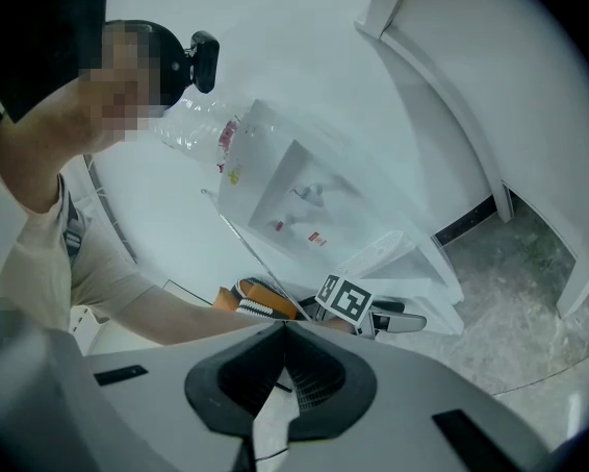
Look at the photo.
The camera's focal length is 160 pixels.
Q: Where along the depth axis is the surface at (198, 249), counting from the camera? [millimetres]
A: 1227 mm, roughly.
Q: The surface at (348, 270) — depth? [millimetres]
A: Roughly 417 mm.
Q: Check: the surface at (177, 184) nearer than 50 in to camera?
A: Yes.
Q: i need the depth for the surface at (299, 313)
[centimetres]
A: Estimated at 117.2 cm.
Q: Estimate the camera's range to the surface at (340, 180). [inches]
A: Maybe 11.7 in.
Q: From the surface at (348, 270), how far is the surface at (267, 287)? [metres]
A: About 0.902 m.
